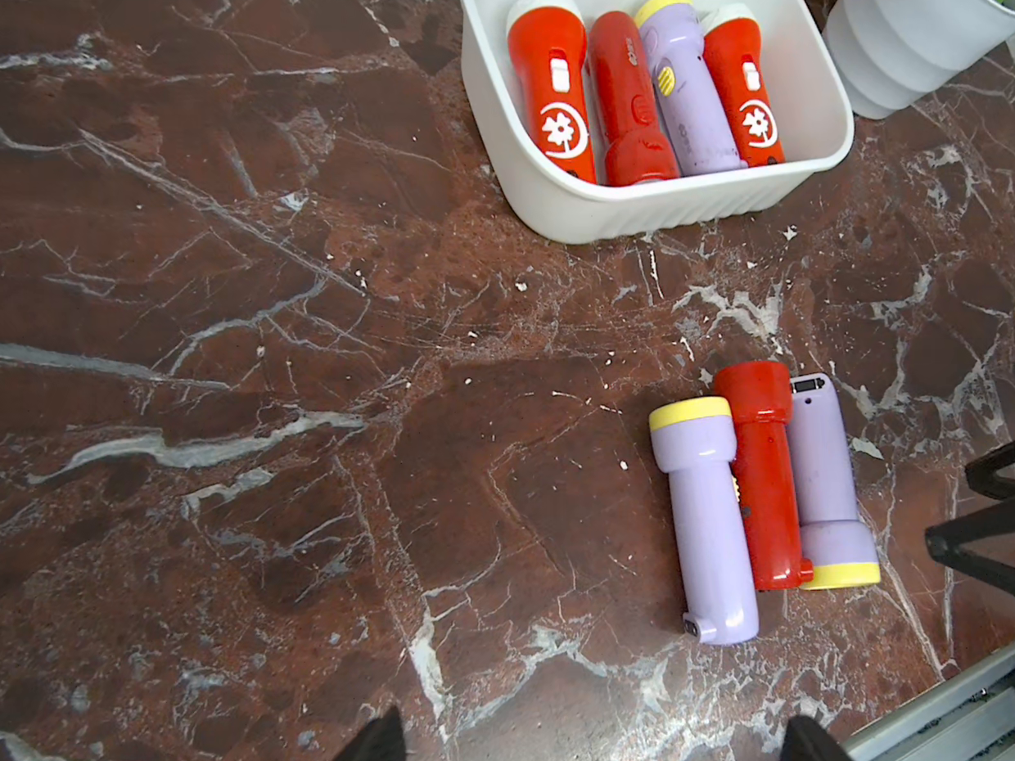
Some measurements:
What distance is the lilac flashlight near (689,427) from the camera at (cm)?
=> ~29.2 cm.
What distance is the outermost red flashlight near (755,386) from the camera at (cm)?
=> ~31.4 cm.
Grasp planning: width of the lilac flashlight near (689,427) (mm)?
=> ~36 mm.
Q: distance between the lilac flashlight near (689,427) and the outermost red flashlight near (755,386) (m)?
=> ~0.052 m.
